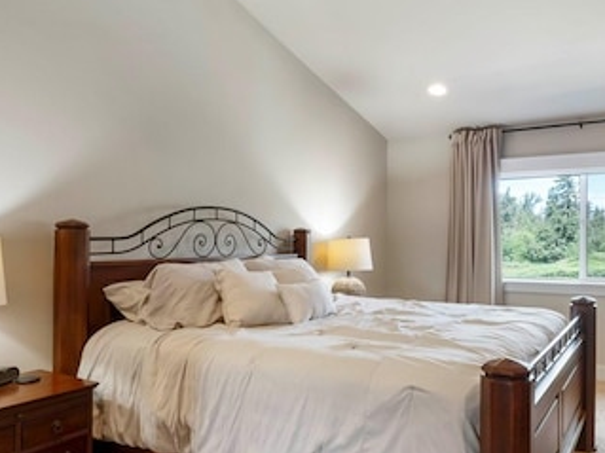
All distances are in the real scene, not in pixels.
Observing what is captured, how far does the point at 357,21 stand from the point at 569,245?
2.90m

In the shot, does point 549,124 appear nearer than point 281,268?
No

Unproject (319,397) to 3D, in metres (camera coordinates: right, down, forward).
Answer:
(0.07, 0.61, 2.03)

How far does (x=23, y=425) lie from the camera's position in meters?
2.35

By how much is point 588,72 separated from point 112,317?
3.74 meters

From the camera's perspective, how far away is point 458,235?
534cm

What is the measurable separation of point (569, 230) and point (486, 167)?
0.98 m

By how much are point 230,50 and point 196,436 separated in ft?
8.68

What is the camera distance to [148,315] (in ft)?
9.69

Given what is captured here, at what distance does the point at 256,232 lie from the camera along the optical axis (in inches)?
167

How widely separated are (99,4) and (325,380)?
2.45 m

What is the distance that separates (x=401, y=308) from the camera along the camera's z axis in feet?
11.6

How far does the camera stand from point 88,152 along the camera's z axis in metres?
3.18

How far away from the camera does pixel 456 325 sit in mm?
2828

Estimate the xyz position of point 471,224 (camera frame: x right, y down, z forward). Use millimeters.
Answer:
(1628, -18, 5255)

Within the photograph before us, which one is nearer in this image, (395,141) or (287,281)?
(287,281)

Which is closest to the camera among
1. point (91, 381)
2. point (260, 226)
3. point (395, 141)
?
point (91, 381)

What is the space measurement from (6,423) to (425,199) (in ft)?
14.2

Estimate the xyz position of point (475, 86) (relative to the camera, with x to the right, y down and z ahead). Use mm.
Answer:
(1466, -1182, 4617)

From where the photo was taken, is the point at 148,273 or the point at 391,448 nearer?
the point at 391,448

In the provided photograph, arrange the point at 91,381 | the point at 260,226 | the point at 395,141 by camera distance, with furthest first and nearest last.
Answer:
the point at 395,141
the point at 260,226
the point at 91,381

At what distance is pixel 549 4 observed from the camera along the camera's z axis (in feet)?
11.3

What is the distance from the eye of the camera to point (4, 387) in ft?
8.36
